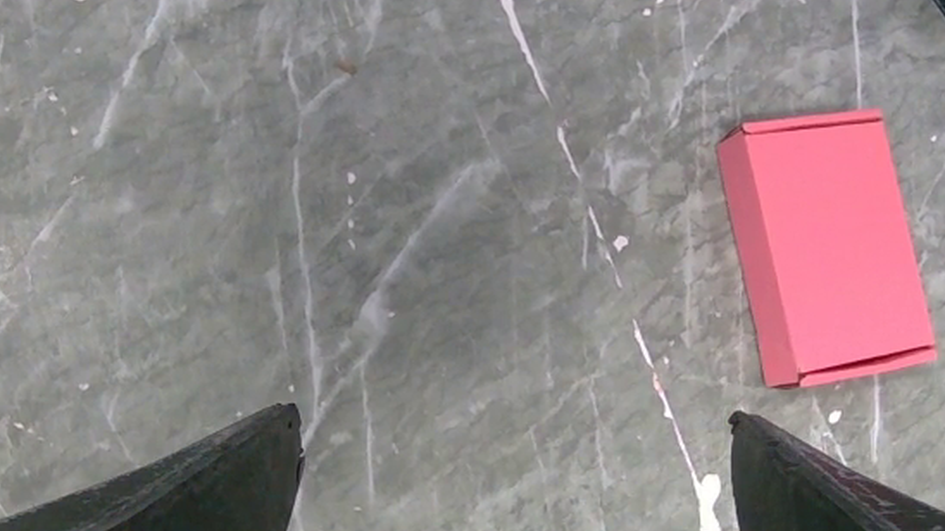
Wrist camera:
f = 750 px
> Would a move to the left bring the gripper in line with the box @ x=816, y=211? (Y/N)
N
> What forward advance puts the fingertips level with the box @ x=816, y=211?
around 196 mm
